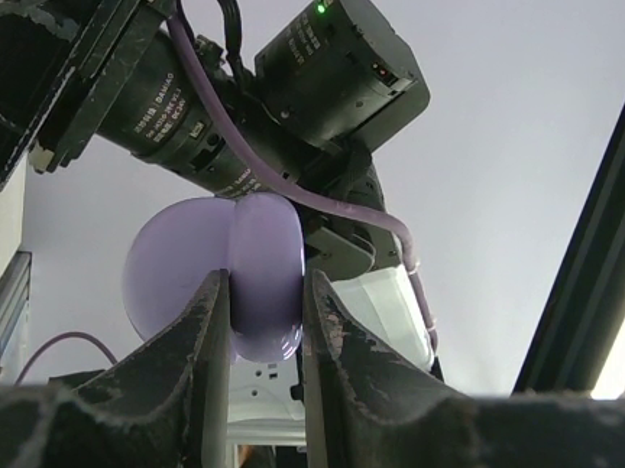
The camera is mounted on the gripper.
(1) Need depth of the spot at (35,321) from the camera. A rough figure will do.
Solution: around 84cm
(2) Checking: how far is the spot at (362,231) from my camera right now? A rough figure will do.
Solution: around 30cm
(3) The spot at (483,382) is how far from the spot at (405,289)? A rough figure will do.
Solution: around 84cm
(4) Range to the spot at (217,347)? A rough figure will do.
Solution: around 9cm
